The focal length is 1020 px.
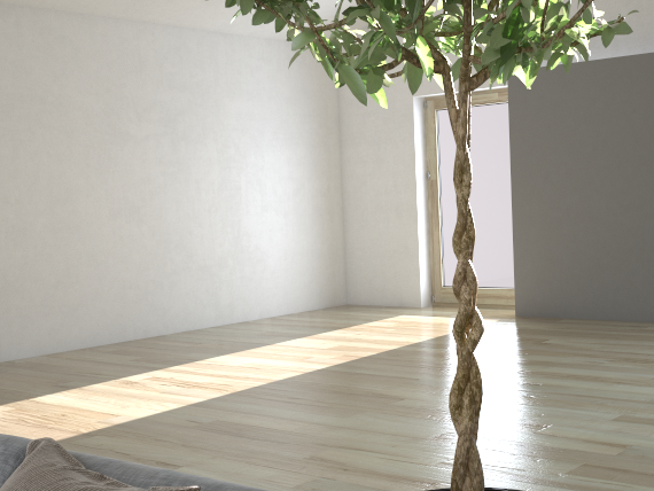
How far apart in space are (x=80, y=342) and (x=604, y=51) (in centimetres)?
517

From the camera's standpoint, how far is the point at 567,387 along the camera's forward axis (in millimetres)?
5875

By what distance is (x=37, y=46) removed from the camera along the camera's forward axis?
8.15 metres

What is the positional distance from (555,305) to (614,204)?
106 centimetres

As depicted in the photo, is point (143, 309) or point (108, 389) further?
point (143, 309)

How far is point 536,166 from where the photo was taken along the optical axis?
9.12 meters

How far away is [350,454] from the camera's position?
4.54 meters

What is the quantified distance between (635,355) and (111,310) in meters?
4.32

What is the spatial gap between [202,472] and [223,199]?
5512mm

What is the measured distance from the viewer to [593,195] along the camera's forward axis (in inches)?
346

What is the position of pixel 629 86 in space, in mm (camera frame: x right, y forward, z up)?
(2533, 8509, 1330)

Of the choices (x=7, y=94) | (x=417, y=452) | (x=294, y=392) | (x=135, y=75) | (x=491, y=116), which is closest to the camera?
(x=417, y=452)

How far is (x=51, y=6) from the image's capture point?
26.9ft

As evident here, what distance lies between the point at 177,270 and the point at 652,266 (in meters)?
4.15

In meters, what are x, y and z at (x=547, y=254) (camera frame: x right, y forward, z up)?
(1.98, 9.10, -0.08)

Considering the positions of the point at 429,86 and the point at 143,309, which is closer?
the point at 143,309

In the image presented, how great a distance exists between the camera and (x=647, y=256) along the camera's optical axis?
27.9 feet

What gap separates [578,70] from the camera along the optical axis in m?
8.80

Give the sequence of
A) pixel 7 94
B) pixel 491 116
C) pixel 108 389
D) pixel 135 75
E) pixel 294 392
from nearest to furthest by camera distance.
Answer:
pixel 294 392, pixel 108 389, pixel 7 94, pixel 135 75, pixel 491 116

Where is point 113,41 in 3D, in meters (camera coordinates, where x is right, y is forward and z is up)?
(-1.82, 8.71, 1.73)

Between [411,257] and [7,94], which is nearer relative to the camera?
[7,94]

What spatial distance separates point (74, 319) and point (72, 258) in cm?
50

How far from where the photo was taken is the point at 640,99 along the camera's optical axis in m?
8.45
